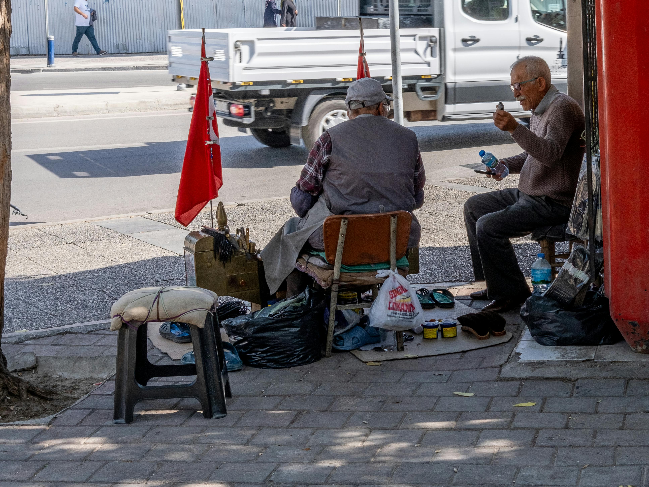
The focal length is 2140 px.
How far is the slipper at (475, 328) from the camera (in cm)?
1089.1
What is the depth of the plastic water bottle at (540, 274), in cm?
1164.1
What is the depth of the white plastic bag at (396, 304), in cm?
1028.9
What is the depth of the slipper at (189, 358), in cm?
1022.7
